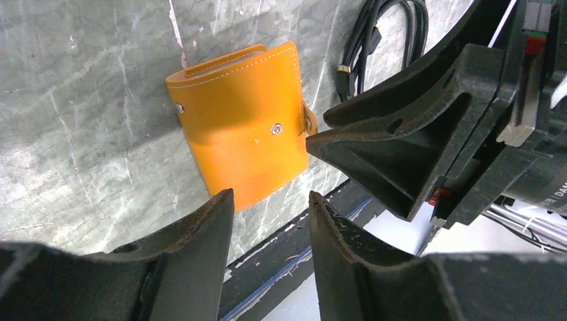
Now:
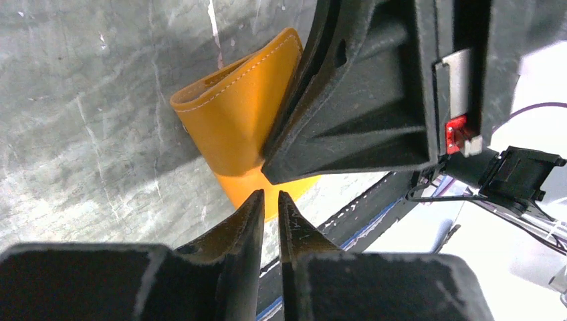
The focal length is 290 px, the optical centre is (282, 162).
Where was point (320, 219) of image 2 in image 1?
[297, 211]
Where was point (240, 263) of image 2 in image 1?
on the gripper
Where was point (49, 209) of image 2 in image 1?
[26, 193]
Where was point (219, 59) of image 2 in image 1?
[182, 58]
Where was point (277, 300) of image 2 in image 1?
[255, 292]
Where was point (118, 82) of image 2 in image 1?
[88, 78]
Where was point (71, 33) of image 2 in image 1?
[42, 33]
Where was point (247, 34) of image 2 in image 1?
[207, 36]
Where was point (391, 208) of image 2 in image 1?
[367, 203]
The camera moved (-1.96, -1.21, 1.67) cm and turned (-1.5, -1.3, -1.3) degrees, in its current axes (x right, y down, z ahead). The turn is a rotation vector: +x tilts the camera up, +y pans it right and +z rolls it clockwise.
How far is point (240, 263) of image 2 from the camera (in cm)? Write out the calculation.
In image 1: it moves with the camera, so can't triangulate
Depth by eye ≈ 7.3 cm
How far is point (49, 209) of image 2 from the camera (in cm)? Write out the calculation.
In image 1: (26, 193)
Lens distortion: small
With the camera's turn undone = (26, 193) rotated by (1.5, 1.3, 1.3) degrees = (37, 179)
Parallax in y = 179 - 209 = -30 px
Pixels from centre = 179 - 162 = 17 px
Depth = (focal length × move down - pixels from centre × move ahead) / parallax = (290 × (-1.21) - 17 × 1.67) / (-30) = (-350.9 - 28.39) / (-30) = -379.29 / (-30) = 12.6 cm
